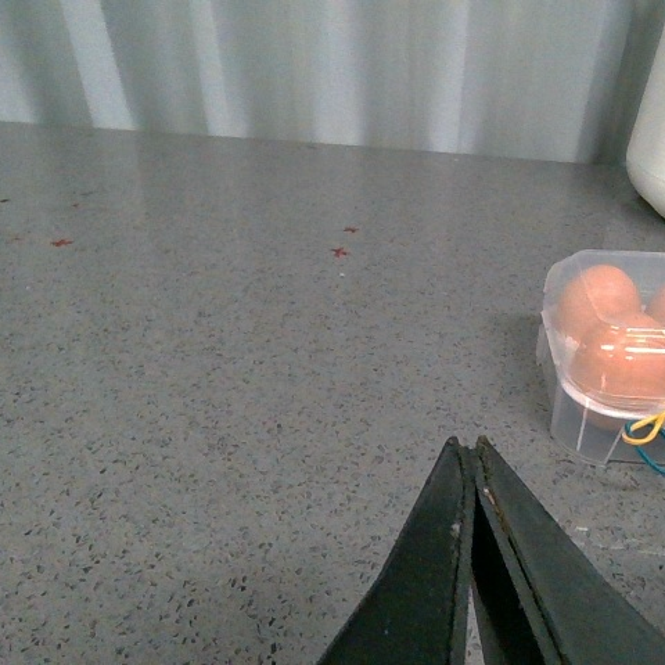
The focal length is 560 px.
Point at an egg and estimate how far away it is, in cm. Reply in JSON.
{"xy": [601, 291], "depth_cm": 26.9}
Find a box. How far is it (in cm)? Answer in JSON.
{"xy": [651, 333], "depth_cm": 23.4}
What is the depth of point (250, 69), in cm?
70.2
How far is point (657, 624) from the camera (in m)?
0.187
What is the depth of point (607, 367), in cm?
23.1
